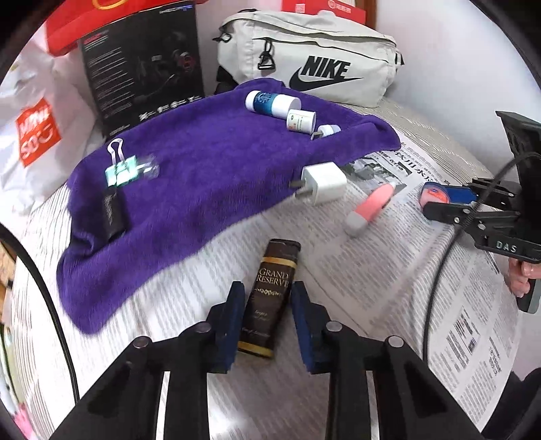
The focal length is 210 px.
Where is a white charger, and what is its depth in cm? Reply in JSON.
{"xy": [322, 182], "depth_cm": 15.2}
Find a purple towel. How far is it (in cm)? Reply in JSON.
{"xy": [228, 162], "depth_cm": 19.9}
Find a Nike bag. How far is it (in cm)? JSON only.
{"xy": [324, 67], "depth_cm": 27.0}
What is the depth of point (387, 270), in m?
0.13
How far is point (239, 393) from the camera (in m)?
0.09
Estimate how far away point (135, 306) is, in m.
0.12
